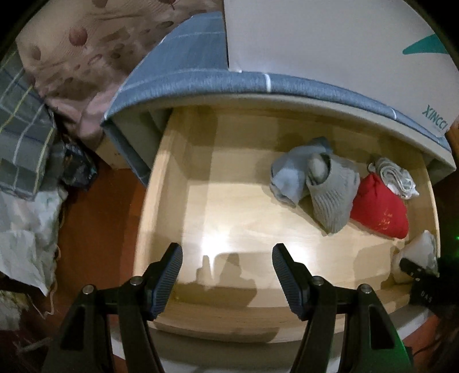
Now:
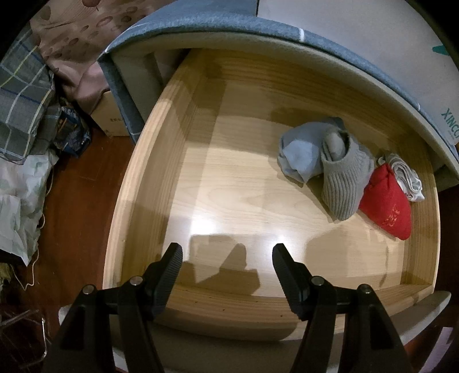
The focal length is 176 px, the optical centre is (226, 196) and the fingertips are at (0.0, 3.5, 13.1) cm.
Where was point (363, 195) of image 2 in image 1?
[352, 206]
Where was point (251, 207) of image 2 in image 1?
[251, 232]
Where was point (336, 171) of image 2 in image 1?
[321, 192]
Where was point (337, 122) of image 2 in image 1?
[322, 142]
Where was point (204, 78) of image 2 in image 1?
[196, 117]
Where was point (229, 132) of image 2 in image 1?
[225, 166]
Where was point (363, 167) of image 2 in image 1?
[348, 182]
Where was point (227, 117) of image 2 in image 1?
[221, 151]
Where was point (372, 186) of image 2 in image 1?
[361, 196]
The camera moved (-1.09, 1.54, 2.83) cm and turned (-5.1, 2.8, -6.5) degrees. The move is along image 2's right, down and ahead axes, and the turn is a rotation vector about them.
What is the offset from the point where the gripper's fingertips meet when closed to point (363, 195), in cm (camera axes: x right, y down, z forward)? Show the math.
Match in image 1: (352, 206)
Lens distortion: too large to triangulate
Depth ≈ 16.2 cm
Right of the camera ≈ 16.1 cm
Down from the camera ≈ -0.2 cm
Offset = (right, down, depth) - fingertips = (16.1, -0.2, 16.2) - (0.0, 3.5, 13.1) = (16.1, -3.7, 3.1) cm
If I closed now, would that point be between the fingertips? no
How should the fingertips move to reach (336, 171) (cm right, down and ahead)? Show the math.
Match in image 1: (321, 192)
Lens distortion: too large to triangulate
Depth ≈ 13.6 cm
Right of the camera ≈ 10.0 cm
Down from the camera ≈ -2.3 cm
Offset = (right, down, depth) - fingertips = (10.0, -2.3, 13.6) - (0.0, 3.5, 13.1) = (10.0, -5.8, 0.5) cm
If I closed now, would that point be between the fingertips? no
